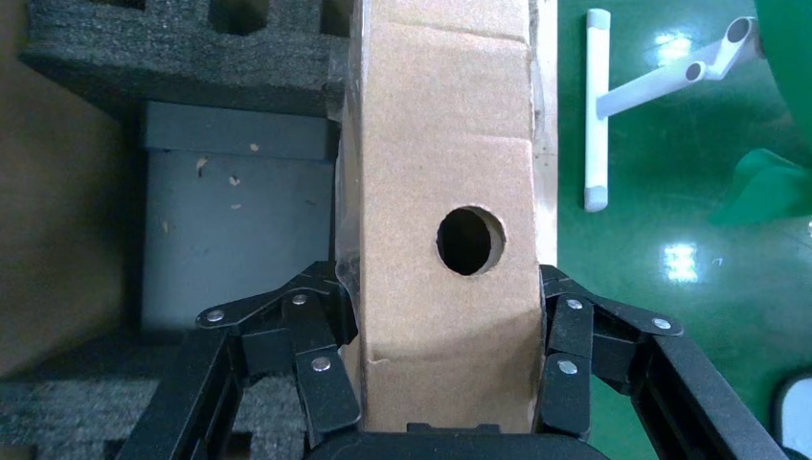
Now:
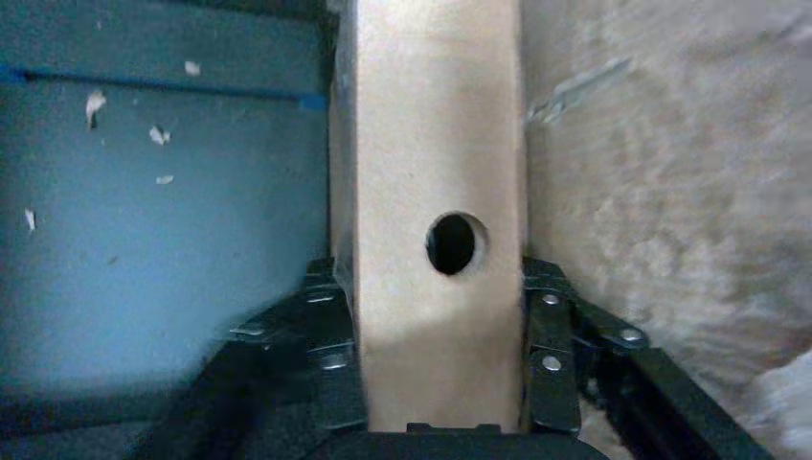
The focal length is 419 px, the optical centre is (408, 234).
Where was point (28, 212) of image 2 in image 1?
[164, 222]
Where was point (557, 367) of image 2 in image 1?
on the gripper
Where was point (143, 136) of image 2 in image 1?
[225, 181]
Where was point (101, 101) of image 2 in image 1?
[204, 161]
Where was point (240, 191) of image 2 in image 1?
[278, 214]
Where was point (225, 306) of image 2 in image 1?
[266, 281]
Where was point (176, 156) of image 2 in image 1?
[243, 193]
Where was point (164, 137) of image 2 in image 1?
[236, 182]
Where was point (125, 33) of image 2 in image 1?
[220, 125]
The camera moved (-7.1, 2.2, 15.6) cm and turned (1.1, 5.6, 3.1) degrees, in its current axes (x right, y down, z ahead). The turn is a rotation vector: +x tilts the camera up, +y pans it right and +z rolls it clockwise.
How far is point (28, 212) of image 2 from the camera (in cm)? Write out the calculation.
In image 1: (164, 222)
Lens distortion: small
Corrected for the turn = (164, 222) rotated by (-1.1, -5.6, -3.1) degrees = (106, 245)
Shift in x = 106 - 28 = 78 px
Pixels from centre = 106 - 408 = -302 px
Depth = (focal length × move right - pixels from centre × move ahead) / shift = (419 × (-7.1) - (-302) × 15.6) / 78 = (-2974.9 - (-4711.2)) / 78 = 1736.3 / 78 = 22.3 cm
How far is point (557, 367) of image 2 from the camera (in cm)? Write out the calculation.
In image 1: it moves with the camera, so can't triangulate
Depth ≈ 9.2 cm
